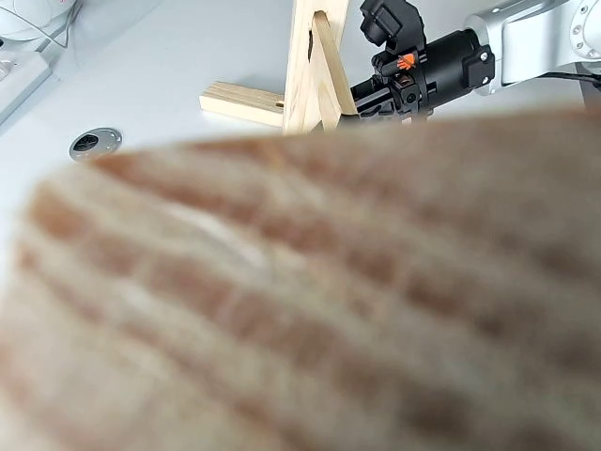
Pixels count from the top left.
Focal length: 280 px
Query: I want the depth gap: how far behind the spot at (x=291, y=328) is the spot at (x=179, y=100)?
Result: Around 0.259 m, I think.
Query: how far away is the spot at (x=291, y=328) from the spot at (x=421, y=306)
Result: Roughly 0.052 m.
Query: Now find how far the spot at (x=311, y=264) is from the spot at (x=521, y=326).
Result: 0.084 m or so.
Query: Is the spot at (x=398, y=353) more than 0.04 m from where the picture was taken? True or false?
Result: True
Query: How far off is the spot at (x=311, y=264) from whoever took this picture?
Result: Close to 0.127 m.
